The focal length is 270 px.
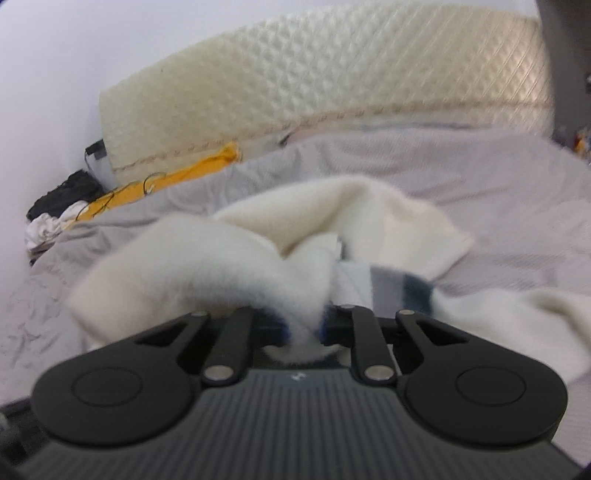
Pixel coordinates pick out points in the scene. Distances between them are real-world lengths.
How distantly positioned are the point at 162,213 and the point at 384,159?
1.627ft

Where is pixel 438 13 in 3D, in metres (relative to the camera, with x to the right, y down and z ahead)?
(0.438, -0.688, 0.579)

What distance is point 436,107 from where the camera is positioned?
0.707 metres

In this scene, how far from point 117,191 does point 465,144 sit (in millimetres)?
1101

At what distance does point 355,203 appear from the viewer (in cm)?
35.2

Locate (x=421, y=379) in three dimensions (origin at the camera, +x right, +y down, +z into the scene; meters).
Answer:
(0.028, 0.034, 0.052)

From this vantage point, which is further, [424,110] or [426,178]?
[424,110]

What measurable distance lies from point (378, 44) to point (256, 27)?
1.258ft

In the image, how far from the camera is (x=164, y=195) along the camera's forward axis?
0.589 m

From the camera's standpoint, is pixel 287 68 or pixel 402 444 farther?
pixel 287 68

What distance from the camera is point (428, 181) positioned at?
481mm

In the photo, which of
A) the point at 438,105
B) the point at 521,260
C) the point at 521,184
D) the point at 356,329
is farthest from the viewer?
the point at 438,105

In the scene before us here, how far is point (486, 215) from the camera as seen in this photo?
1.277 feet

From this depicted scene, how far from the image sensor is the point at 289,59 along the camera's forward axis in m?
0.719

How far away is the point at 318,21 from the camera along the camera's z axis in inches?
26.00

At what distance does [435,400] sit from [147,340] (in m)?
0.079

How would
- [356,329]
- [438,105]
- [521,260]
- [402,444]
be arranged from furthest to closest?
1. [438,105]
2. [521,260]
3. [356,329]
4. [402,444]

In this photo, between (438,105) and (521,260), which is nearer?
(521,260)

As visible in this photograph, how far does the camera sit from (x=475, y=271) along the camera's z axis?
289 mm

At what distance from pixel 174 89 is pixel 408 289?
3.067 feet

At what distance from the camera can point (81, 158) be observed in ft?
3.427

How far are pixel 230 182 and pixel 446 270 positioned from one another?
0.453 m

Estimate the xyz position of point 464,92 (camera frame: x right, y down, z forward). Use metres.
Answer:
(0.514, -0.432, 0.668)
